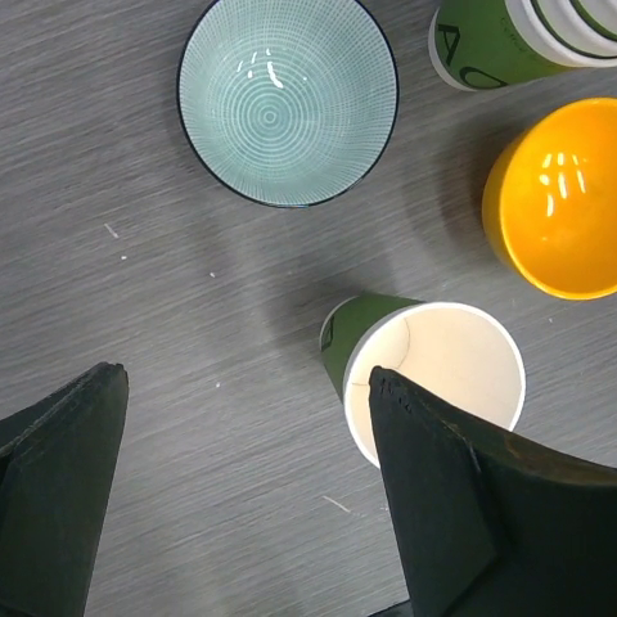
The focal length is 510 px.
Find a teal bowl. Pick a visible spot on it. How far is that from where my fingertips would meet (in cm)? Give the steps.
Where the fingertips would meet: pixel (246, 373), depth ≈ 14.9 cm
Teal bowl: pixel (287, 82), depth ≈ 29.2 cm
Forward = object depth - fingertip depth = 29.2 - 14.9 = 14.3 cm
Right of the fingertips ≈ 2.0 cm
Down from the fingertips ≈ -15.1 cm
Distance = √(forward² + right² + down²) = √(14.3² + 2.0² + (-15.1)²) = 20.9 cm
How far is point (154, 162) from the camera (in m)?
0.304
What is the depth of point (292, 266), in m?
0.326
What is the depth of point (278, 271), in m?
0.325
